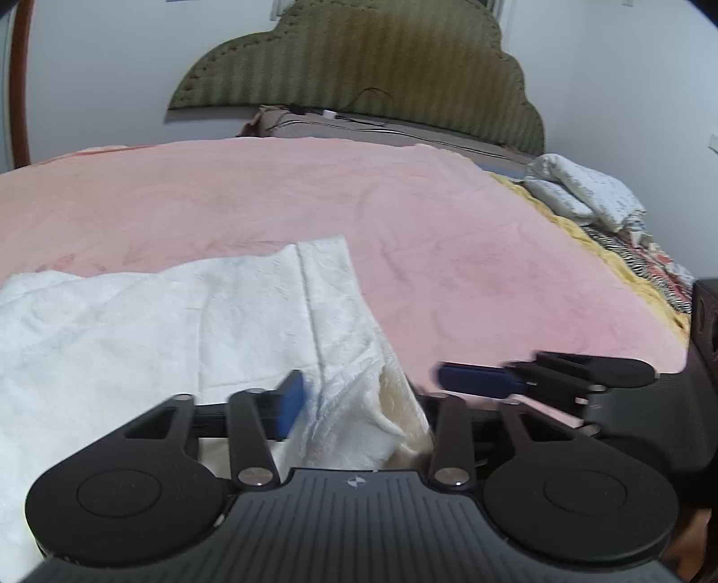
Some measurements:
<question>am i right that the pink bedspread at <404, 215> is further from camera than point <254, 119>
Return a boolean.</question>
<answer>false</answer>
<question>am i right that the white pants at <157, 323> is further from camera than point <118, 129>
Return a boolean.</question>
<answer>false</answer>
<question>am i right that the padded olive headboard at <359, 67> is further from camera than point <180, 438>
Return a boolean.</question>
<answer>true</answer>
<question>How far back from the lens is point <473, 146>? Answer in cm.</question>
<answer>129.1</answer>
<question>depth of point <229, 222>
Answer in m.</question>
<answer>0.337</answer>
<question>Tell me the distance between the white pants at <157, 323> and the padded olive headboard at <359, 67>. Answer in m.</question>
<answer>1.356</answer>
